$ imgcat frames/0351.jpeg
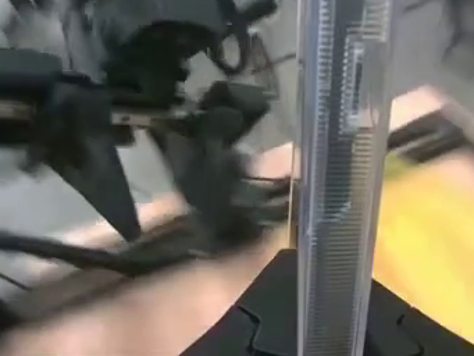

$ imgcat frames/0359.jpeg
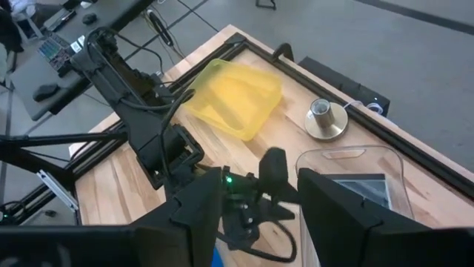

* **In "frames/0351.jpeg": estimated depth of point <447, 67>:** 233 centimetres
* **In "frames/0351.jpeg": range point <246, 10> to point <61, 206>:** 161 centimetres
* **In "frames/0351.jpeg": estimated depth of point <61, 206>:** 227 centimetres
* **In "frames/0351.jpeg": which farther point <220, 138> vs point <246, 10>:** point <246, 10>
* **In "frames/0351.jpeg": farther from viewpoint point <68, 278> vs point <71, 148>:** point <68, 278>
